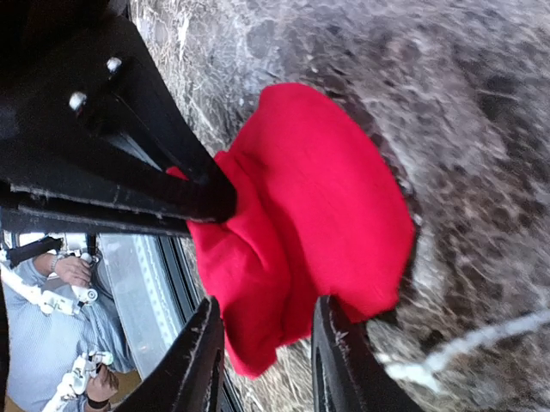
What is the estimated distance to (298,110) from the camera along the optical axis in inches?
3.16

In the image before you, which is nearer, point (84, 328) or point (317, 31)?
point (317, 31)

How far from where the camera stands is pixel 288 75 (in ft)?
0.302

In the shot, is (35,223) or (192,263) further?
(192,263)

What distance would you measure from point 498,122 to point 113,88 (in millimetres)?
106

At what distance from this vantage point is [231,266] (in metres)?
0.092

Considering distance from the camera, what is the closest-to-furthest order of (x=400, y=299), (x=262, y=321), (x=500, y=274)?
(x=500, y=274) < (x=400, y=299) < (x=262, y=321)

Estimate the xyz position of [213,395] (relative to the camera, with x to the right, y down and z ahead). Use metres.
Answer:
(-0.014, 0.050, 0.066)

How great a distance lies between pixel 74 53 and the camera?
0.189ft

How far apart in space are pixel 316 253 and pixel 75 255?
0.974 meters

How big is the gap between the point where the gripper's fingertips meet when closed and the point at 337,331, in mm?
25

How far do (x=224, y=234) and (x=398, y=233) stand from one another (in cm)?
5.4

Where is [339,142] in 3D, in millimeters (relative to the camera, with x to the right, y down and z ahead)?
(19, -17, 73)

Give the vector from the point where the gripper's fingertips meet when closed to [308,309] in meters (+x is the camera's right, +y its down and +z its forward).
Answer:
(0.013, 0.004, 0.011)

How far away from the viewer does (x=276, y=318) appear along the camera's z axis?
95mm

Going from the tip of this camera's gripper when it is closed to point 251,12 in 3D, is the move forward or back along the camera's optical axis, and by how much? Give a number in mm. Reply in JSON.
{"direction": "forward", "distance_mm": 21}

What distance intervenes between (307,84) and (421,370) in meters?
0.092

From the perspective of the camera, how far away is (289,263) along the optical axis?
0.093m

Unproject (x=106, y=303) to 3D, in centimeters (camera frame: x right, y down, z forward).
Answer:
(-51.9, 31.3, 82.3)

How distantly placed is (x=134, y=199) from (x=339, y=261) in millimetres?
58

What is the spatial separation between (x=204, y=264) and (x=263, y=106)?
0.184ft

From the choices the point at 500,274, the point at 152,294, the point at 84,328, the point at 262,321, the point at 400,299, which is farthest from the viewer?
the point at 84,328

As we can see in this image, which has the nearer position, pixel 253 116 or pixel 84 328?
pixel 253 116

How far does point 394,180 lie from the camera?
0.223 ft

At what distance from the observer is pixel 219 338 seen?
7.4cm

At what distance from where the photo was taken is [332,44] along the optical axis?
0.076 m

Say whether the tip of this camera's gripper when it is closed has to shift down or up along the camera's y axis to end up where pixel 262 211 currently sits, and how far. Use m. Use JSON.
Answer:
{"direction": "up", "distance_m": 0.028}
